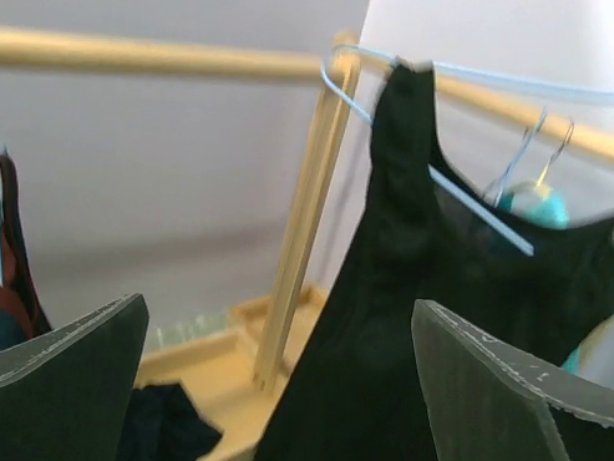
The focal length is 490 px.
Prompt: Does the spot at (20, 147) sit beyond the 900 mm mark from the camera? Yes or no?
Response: no

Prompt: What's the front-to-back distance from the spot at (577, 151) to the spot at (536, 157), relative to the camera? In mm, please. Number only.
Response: 105

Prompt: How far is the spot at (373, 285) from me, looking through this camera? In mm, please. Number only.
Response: 388

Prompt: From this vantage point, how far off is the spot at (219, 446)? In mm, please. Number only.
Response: 732

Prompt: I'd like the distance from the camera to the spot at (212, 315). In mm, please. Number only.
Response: 1011

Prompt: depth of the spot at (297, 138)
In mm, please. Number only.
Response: 952

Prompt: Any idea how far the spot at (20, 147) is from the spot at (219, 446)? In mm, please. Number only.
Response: 512

